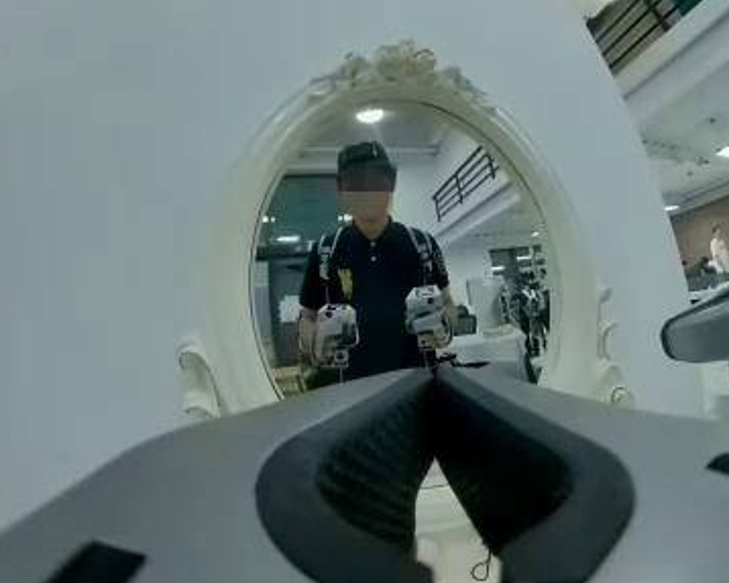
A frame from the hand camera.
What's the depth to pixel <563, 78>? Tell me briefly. It's roughly 53.7 centimetres from the lens.
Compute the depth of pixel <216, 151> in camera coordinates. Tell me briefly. Maybe 40.1 centimetres.
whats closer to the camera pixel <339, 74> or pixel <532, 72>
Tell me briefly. That's pixel <339, 74>.
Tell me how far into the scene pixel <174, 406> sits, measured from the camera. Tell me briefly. Maybe 35.3 centimetres.
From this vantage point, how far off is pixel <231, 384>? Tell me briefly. Roughly 34.7 centimetres.
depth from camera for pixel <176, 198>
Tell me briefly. 39.0 centimetres from the camera.
